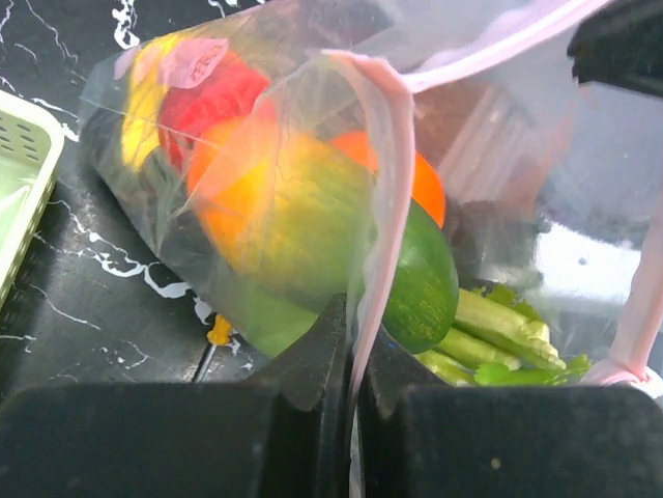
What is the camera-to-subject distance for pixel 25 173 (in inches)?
12.67

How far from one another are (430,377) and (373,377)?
10 mm

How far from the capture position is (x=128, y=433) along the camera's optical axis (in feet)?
0.106

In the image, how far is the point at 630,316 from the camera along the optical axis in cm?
15.2

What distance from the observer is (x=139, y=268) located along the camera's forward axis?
353 mm

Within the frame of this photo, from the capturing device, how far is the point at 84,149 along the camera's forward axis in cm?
34.2

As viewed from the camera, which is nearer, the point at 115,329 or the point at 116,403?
the point at 116,403

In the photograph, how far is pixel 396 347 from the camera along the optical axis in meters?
0.098

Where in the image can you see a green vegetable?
(425, 281)

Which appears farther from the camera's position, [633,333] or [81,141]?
[81,141]

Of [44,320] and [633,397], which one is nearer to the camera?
[633,397]

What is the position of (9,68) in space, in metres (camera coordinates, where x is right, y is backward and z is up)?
(-0.230, -0.334, 0.129)

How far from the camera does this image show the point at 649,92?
0.361ft

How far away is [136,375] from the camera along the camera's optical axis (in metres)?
0.342

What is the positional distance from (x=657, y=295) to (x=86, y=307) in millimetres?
346

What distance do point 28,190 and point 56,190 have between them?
18 millimetres

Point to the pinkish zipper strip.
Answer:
(387, 167)

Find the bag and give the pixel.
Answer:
(238,156)

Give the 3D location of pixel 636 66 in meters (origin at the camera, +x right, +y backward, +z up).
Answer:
(0.076, -0.106, 0.045)

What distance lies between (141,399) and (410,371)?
59 millimetres
